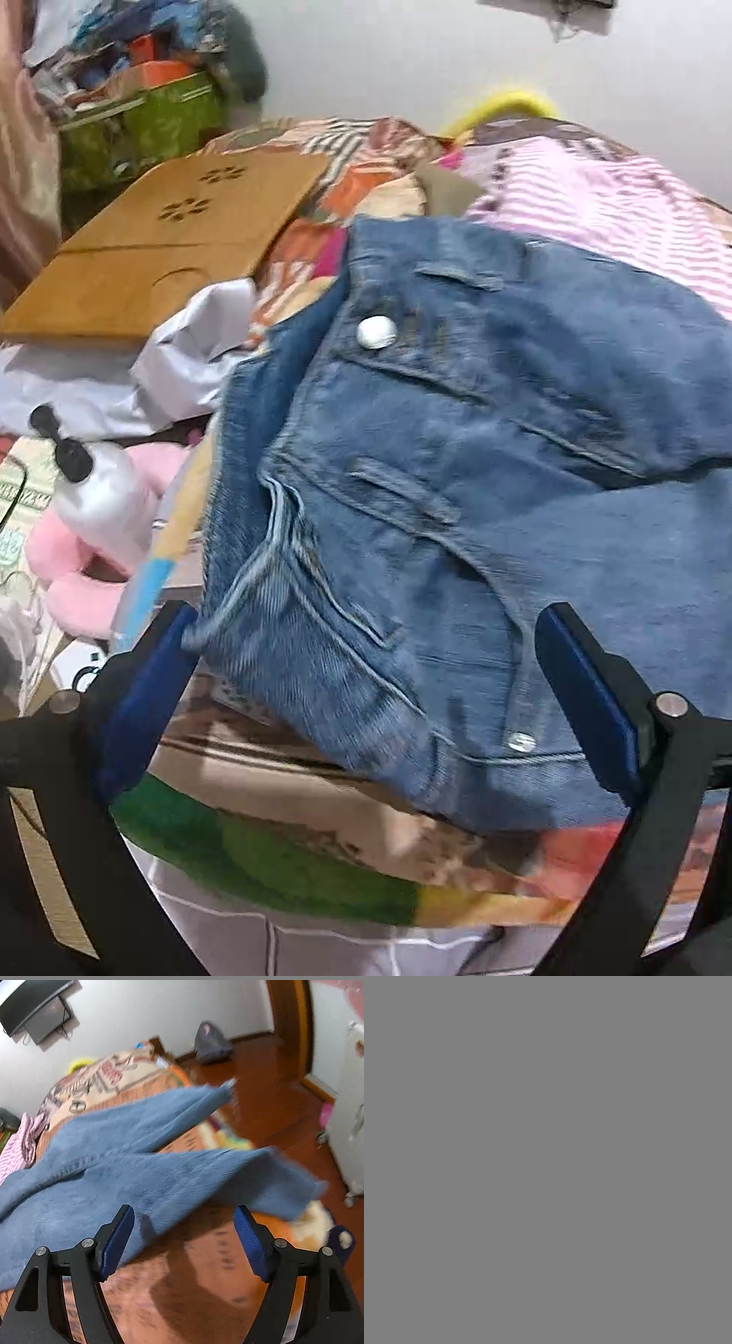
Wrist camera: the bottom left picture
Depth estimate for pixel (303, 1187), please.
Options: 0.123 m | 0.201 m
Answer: 0.123 m
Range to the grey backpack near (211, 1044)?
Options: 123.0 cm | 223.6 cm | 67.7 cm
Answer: 123.0 cm
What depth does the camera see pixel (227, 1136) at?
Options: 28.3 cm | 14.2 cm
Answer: 28.3 cm
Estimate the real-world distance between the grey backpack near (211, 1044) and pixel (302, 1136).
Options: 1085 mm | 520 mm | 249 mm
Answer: 1085 mm
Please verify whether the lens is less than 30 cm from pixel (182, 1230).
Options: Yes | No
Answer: Yes
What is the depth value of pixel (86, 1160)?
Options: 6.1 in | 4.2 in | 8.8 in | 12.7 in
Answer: 8.8 in
